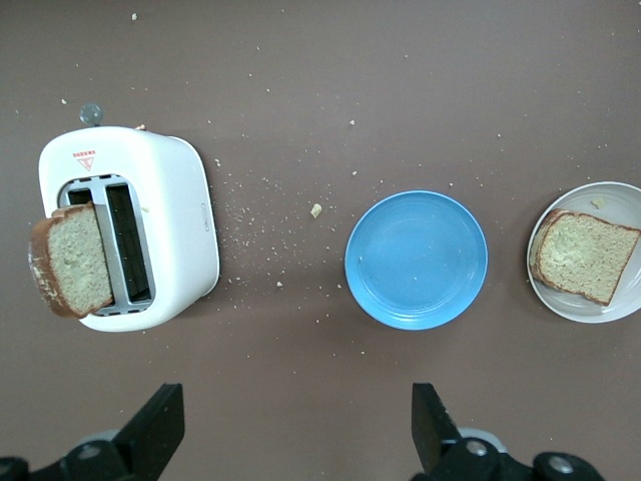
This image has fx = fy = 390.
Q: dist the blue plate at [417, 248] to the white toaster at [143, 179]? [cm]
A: 36.1 centimetres
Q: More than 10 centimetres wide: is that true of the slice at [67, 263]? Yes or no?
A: no
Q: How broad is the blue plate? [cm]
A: 19.6 centimetres
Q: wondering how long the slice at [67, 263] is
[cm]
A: 10.5 centimetres
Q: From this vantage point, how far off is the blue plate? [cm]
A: 55.3 centimetres
